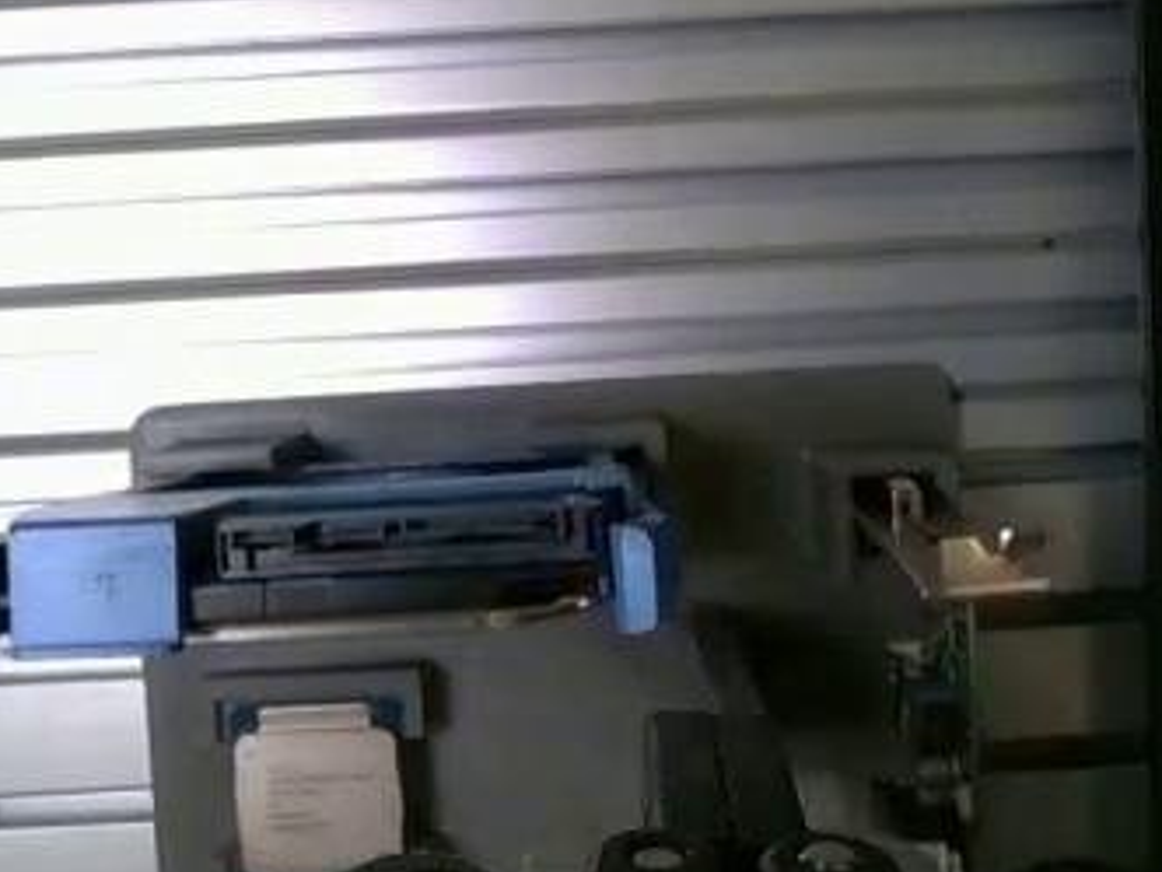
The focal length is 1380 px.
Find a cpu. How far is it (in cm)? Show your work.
Location: (316, 782)
Edge pixels: (237, 804), (404, 790)
Size in the image = √((404 − 237)² + (804 − 790)²) = 168 px
True size ≈ 4.3 cm
Depth = focal length × true size / size in the image = 1380 × 4.3 / 168 = 35.3 cm
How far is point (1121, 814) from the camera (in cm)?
36.9
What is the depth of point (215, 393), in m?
0.367
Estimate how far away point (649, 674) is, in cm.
36.1
